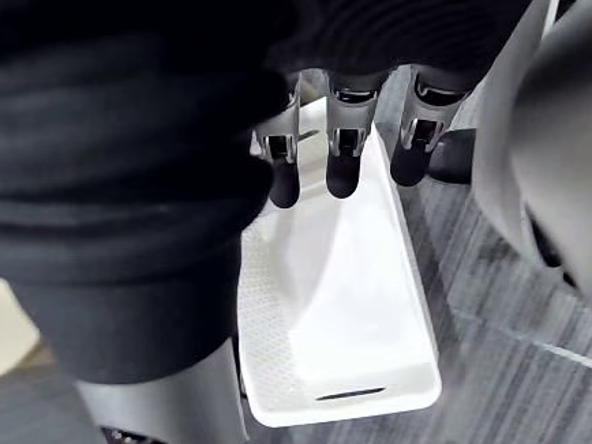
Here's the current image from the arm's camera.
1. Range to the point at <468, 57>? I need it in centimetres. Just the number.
9.1
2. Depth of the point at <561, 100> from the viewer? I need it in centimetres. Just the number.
11.9
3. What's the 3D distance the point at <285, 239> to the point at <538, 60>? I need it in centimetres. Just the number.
55.0
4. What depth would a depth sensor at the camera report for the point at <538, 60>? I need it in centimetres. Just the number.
14.3
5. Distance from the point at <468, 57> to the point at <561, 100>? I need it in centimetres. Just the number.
4.9
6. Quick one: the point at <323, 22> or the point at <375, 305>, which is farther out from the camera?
point at <375, 305>
